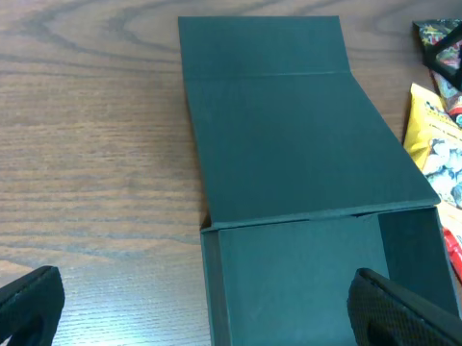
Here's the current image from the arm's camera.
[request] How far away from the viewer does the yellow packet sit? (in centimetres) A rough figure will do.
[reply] 33cm
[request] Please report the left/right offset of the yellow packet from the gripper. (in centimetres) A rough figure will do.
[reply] right 26cm
